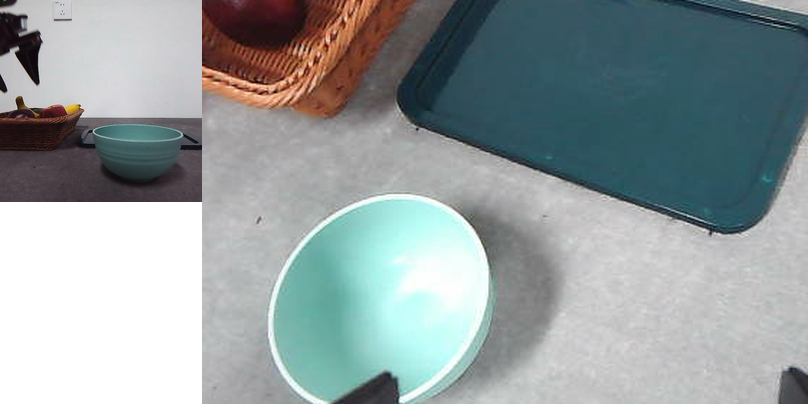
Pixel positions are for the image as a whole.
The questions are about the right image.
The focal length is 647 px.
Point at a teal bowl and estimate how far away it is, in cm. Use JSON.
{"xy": [384, 296], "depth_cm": 39.9}
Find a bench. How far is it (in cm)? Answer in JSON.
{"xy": [693, 396], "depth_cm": 34.7}
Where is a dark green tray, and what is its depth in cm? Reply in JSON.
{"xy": [621, 81], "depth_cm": 43.6}
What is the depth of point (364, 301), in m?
0.390
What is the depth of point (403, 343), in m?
0.385
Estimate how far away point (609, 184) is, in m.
0.401
